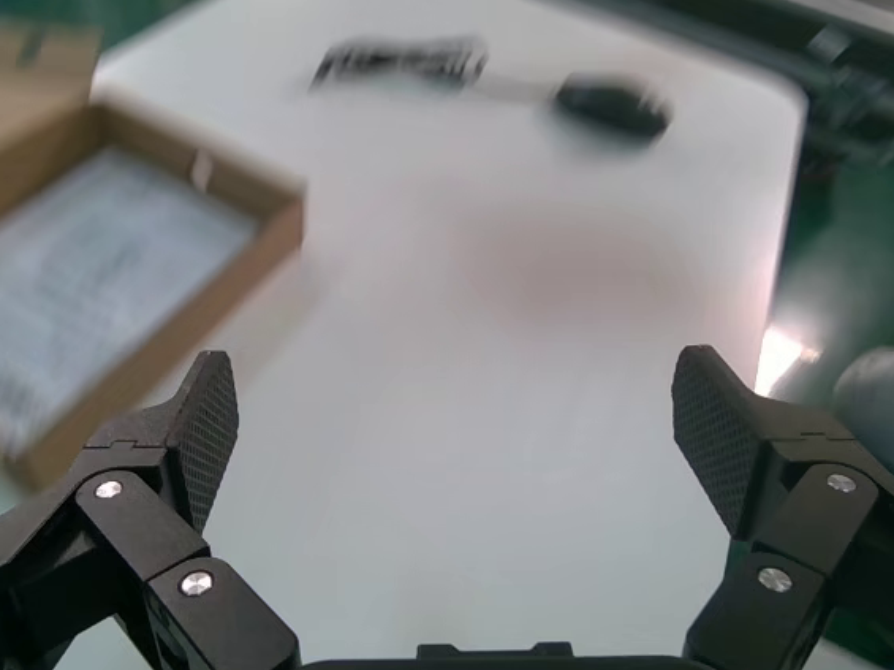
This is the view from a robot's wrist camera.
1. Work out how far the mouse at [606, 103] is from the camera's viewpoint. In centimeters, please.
62.2 centimeters
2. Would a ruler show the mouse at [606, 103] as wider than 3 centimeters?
yes
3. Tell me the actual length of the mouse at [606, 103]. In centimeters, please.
10.3 centimeters
